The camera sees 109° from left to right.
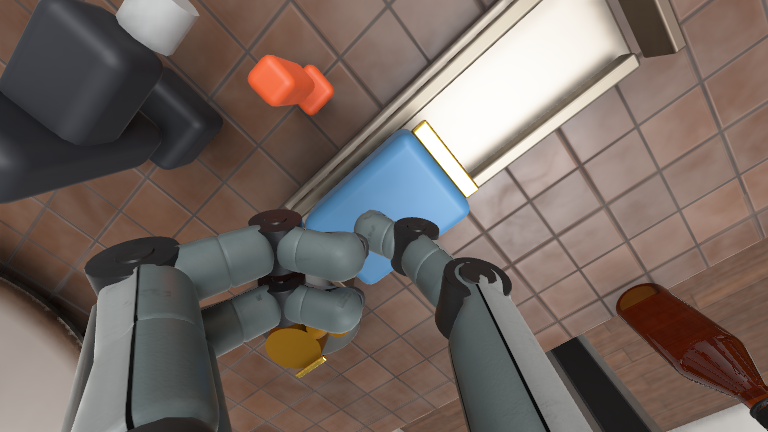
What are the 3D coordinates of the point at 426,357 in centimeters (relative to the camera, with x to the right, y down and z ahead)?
(5.2, 17.4, 33.9)

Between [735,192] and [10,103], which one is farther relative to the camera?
[735,192]

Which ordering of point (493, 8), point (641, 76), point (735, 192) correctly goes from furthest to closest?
point (735, 192) > point (641, 76) > point (493, 8)

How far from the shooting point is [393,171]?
16.6 cm

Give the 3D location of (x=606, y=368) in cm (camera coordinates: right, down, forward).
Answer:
(59.9, 41.0, 74.3)

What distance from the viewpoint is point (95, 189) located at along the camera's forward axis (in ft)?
0.847

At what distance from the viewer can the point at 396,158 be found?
163 mm

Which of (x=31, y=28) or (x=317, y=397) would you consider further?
(x=317, y=397)

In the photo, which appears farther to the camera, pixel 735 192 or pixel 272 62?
pixel 735 192

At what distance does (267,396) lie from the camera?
0.372 m

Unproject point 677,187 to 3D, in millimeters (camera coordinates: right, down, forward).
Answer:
(266, -26, 250)

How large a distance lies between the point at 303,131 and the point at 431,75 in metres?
0.113

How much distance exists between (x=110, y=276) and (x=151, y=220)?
27.1 cm

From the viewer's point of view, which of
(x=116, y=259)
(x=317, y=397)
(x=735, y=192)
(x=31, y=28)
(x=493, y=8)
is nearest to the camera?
(x=116, y=259)

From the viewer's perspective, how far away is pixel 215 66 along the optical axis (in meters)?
0.216

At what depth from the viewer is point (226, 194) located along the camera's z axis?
258mm

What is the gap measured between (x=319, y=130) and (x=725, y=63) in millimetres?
320

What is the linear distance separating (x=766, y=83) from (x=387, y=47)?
29.8 cm

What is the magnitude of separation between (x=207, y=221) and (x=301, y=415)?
0.997 ft

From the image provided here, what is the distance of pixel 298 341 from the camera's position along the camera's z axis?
0.837ft

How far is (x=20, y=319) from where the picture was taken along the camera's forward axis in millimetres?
252

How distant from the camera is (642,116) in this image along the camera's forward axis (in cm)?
22.7

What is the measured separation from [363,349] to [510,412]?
0.316 m
